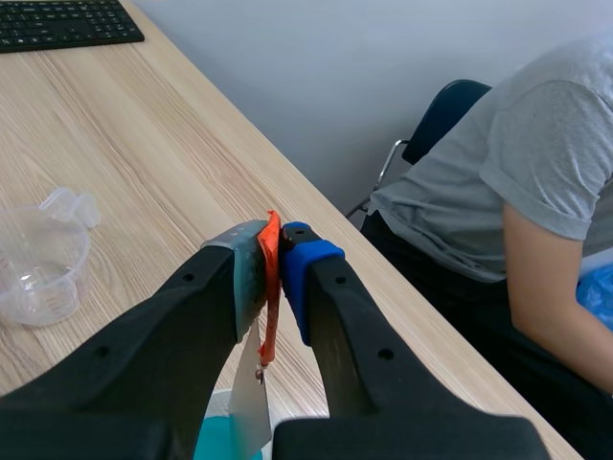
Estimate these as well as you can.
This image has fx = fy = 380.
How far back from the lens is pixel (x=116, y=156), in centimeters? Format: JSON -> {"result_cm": 51.0}
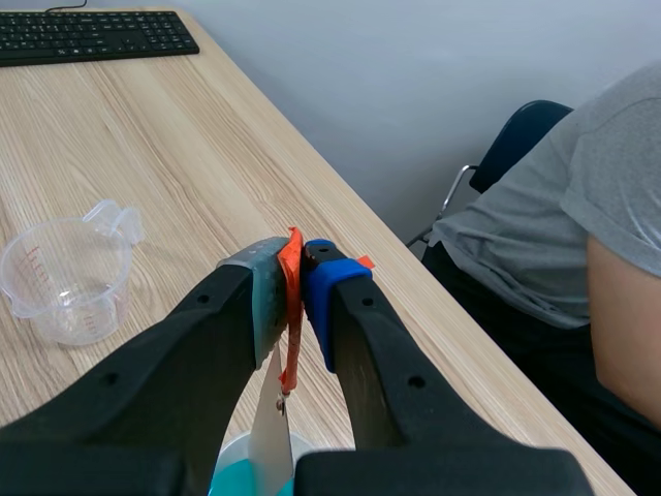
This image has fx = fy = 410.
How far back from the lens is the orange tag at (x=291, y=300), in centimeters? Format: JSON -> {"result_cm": 12.1}
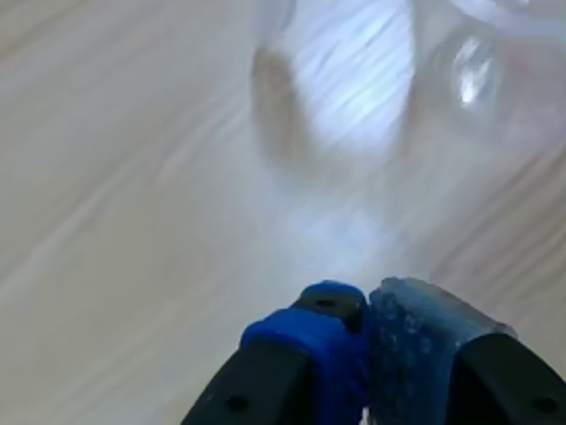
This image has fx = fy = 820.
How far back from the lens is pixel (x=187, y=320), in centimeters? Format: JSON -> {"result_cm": 26.8}
